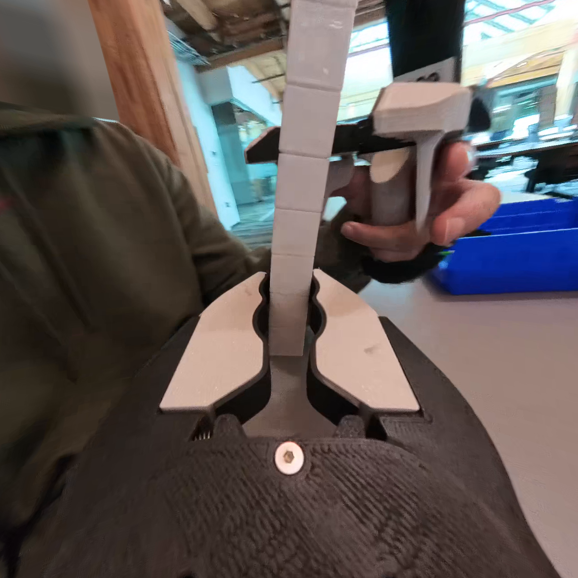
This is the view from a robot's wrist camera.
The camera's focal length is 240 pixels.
Say the depth of the point at column 202, row 429. [mm]
Roughly 62 millimetres from the viewpoint.
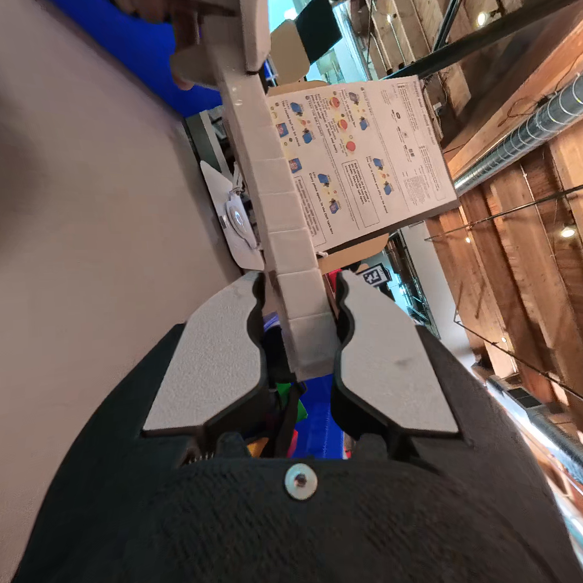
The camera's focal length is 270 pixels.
Say the depth of the point at column 297, row 46. [mm]
Roughly 1700 millimetres from the viewpoint.
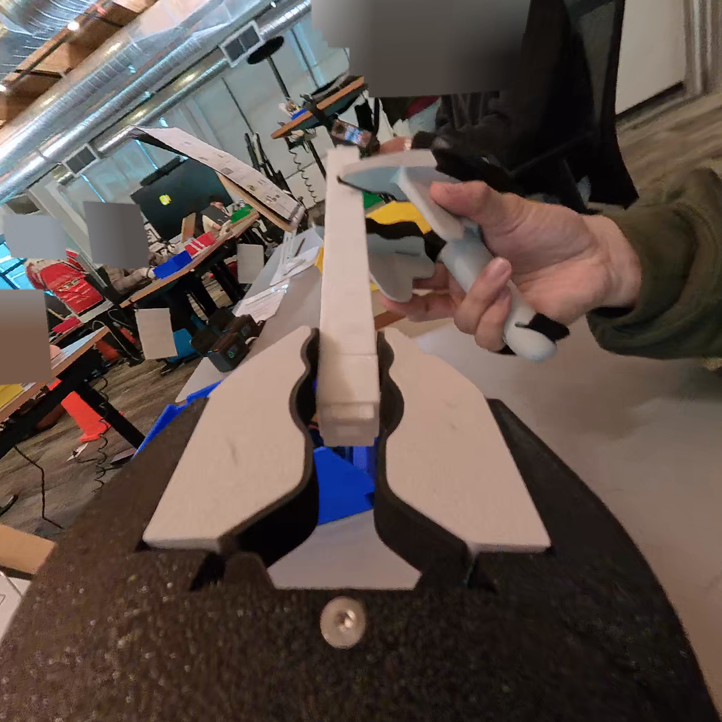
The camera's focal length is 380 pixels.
Say the depth of the point at column 119, row 453. [mm]
Roughly 2489 millimetres from the viewpoint.
